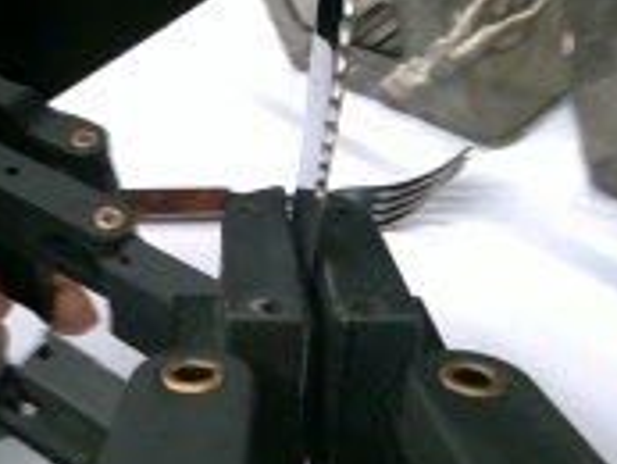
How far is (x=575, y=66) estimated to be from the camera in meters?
0.228

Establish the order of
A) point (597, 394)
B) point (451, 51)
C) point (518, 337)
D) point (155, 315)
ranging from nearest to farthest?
point (155, 315), point (597, 394), point (518, 337), point (451, 51)

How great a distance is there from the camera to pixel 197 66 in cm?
44.5

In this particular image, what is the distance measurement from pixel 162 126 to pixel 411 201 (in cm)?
17.3

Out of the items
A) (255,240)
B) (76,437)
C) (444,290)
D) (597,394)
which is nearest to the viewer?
(255,240)

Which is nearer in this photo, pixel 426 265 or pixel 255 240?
pixel 255 240

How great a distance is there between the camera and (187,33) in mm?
488

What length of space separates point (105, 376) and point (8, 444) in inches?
6.79

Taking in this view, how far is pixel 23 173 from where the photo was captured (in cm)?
14.8

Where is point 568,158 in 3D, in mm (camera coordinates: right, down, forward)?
(87, -25, 275)

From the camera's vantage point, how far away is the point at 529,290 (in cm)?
23.9

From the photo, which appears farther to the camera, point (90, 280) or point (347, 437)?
point (90, 280)

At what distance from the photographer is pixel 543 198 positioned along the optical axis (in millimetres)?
266

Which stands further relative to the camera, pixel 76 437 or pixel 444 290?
pixel 444 290

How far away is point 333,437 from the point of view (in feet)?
0.268

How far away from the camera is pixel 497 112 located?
0.284 metres

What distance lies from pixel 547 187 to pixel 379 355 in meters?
0.205

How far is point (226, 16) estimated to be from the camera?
1.584 feet

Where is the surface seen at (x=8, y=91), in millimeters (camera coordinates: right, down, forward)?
(-64, -30, 158)

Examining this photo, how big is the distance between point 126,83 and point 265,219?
0.393 metres

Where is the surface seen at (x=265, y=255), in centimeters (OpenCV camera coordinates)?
(-0.5, 0.3, 9.0)
